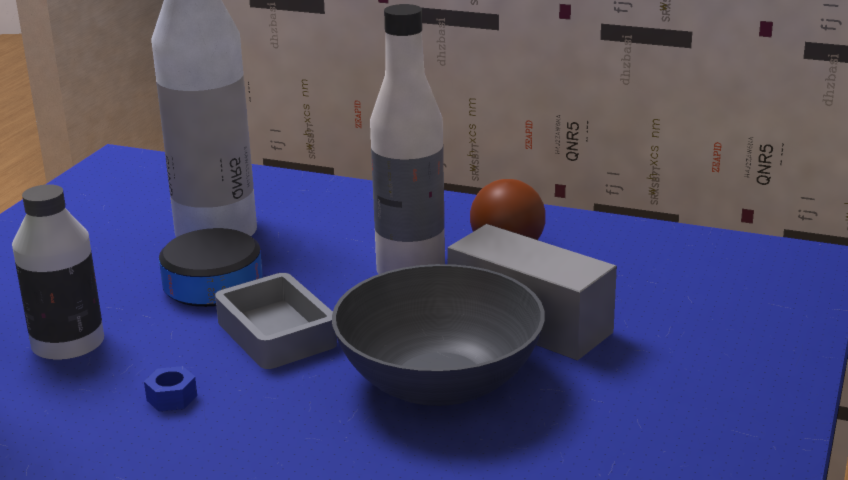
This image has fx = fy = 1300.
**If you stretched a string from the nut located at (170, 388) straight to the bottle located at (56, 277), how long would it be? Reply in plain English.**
A string stretched from the nut located at (170, 388) to the bottle located at (56, 277) would measure 12.9cm.

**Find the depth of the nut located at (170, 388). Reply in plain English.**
Looking through the camera, the nut located at (170, 388) is about 93.7cm away.

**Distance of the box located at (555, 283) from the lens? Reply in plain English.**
The range from the camera to the box located at (555, 283) is 97.5cm.

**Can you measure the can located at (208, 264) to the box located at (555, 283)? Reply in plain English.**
The segment joining the can located at (208, 264) and the box located at (555, 283) has a length of 29.2cm.

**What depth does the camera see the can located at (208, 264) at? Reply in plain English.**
In this image, the depth of the can located at (208, 264) is roughly 107.0cm.

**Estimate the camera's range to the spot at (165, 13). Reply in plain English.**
Looking through the camera, the spot at (165, 13) is about 109.9cm away.

